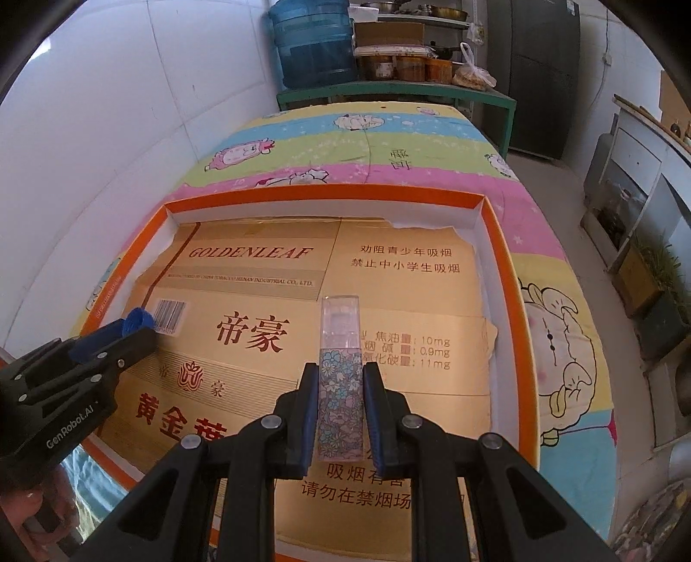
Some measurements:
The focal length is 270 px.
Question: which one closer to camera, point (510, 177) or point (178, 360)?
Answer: point (178, 360)

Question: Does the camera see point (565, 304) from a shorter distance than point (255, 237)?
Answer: Yep

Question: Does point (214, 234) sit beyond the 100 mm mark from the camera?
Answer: Yep

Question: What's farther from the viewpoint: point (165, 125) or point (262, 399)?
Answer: point (165, 125)

